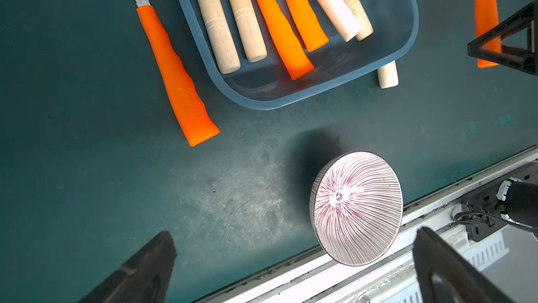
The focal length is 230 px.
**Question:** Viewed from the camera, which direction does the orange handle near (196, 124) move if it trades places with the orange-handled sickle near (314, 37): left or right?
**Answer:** right

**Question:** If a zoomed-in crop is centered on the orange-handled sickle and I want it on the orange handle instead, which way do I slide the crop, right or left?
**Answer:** left

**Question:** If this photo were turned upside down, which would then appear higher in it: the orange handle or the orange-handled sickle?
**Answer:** the orange handle

